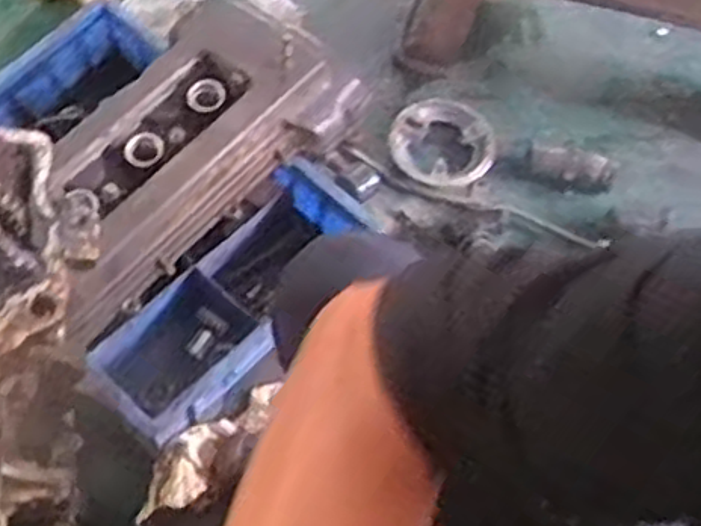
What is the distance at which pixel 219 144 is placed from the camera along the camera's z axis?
2.925 ft

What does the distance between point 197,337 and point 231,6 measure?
0.351 m

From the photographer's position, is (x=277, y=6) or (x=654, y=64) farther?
(x=654, y=64)

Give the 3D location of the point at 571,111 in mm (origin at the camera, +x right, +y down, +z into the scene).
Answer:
(255, -177, 1102)

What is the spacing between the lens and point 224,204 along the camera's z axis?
2.952ft

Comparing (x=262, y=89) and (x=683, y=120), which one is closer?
(x=262, y=89)

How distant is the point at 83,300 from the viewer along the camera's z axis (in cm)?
83.0

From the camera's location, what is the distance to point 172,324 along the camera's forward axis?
0.908 metres

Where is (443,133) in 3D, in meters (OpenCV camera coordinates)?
(0.104, -0.147, 1.059)

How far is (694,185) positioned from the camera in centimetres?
108.0

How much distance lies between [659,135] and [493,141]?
0.201 metres

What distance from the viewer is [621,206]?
1045mm

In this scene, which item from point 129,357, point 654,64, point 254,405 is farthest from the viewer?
point 654,64

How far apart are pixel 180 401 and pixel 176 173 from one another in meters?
0.220

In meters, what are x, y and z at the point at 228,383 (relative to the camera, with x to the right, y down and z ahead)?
(-0.121, 0.120, 0.910)

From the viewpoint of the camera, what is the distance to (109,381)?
83.4 cm

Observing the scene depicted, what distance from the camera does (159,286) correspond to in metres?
0.879

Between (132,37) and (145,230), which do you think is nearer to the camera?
(145,230)

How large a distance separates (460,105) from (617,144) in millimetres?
190

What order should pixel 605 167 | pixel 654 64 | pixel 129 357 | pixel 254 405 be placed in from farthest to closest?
pixel 654 64 → pixel 605 167 → pixel 254 405 → pixel 129 357

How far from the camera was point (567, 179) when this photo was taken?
1.052 meters

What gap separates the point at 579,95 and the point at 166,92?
496 millimetres

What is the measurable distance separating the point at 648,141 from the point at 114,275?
0.639 m
